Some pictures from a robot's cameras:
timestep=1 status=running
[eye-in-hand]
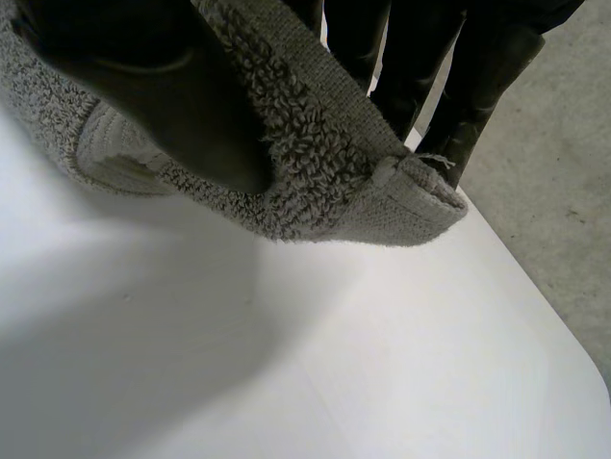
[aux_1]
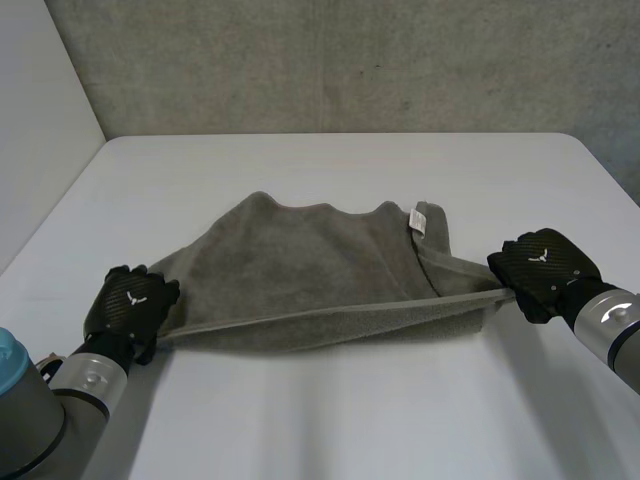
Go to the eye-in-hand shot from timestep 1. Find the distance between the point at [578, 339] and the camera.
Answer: 59.5 cm
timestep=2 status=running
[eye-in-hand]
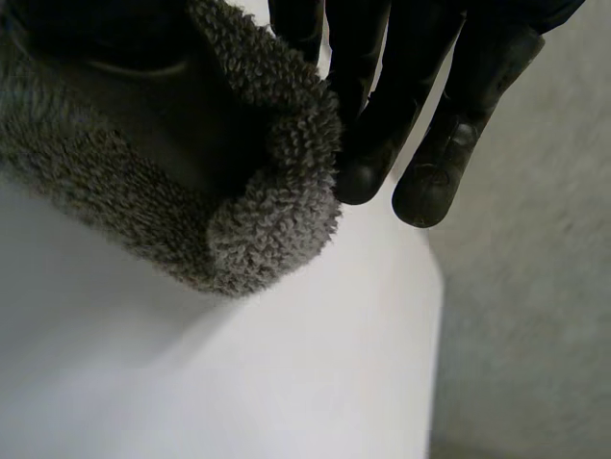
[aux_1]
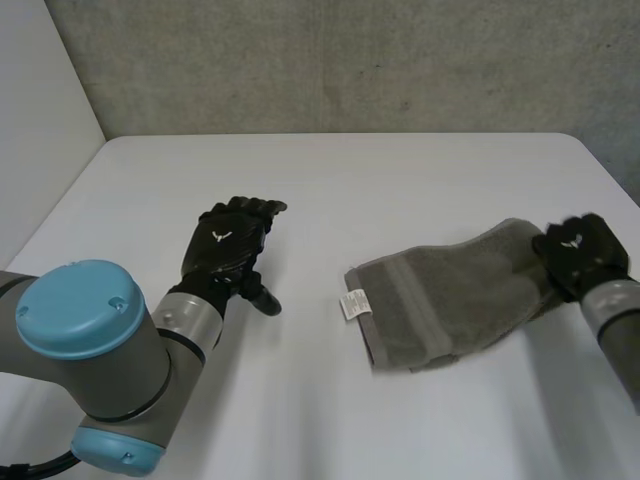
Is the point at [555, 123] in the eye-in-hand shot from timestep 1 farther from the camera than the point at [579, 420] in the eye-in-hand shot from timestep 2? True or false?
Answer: false
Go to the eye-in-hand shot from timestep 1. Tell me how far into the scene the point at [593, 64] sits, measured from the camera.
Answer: 52.5 cm
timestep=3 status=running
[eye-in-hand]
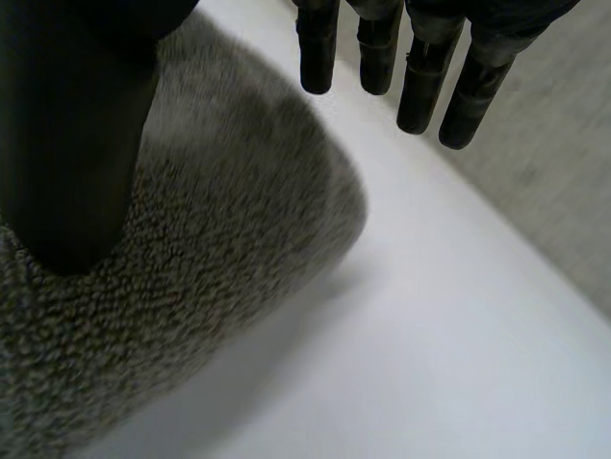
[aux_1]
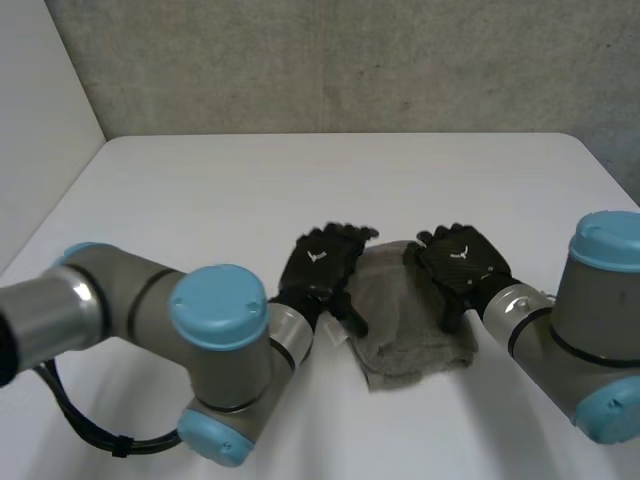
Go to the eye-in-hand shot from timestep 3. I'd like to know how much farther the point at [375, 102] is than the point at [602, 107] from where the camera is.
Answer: 14.2 cm
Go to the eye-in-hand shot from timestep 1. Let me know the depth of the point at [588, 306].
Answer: 58.1 cm
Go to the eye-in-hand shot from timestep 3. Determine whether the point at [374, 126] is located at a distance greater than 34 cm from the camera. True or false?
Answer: true
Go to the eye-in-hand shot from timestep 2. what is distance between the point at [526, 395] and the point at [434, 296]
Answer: 29.1 cm
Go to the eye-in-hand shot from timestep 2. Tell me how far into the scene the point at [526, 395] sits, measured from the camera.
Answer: 68.8 cm
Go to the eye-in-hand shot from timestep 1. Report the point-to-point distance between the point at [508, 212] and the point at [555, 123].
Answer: 14.8 cm
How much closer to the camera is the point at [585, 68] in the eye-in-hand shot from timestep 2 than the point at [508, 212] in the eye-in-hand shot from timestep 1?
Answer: 10.0 cm
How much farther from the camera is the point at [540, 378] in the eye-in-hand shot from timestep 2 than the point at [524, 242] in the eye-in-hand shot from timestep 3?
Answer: 8.9 cm
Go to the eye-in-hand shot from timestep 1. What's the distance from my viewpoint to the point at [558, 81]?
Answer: 55.0 cm
